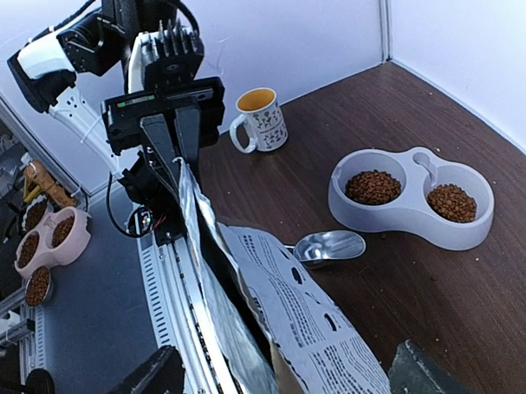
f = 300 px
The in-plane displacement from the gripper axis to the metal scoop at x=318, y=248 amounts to 0.054 metres to the right and 0.154 metres down.
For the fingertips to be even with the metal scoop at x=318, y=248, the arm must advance 0.323 metres.
